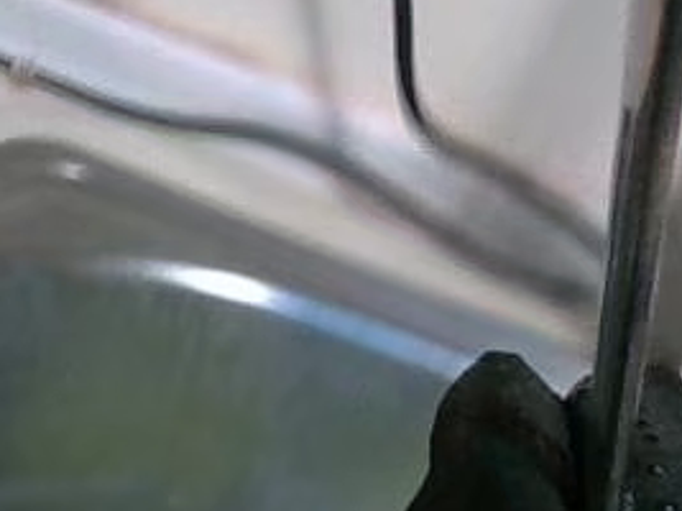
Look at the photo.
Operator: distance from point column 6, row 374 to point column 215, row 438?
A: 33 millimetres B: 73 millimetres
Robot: B
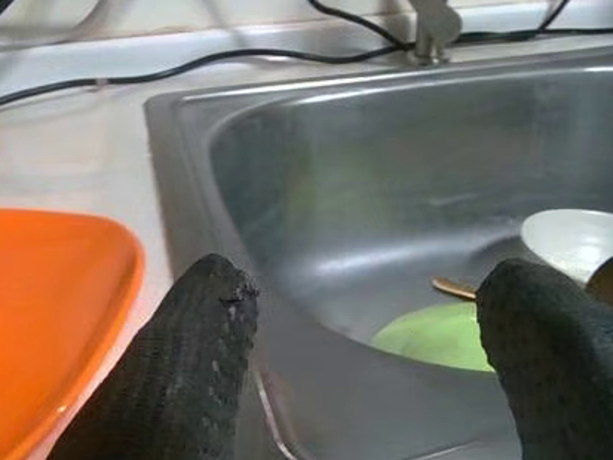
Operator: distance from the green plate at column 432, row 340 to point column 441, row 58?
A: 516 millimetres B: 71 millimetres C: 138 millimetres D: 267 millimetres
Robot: D
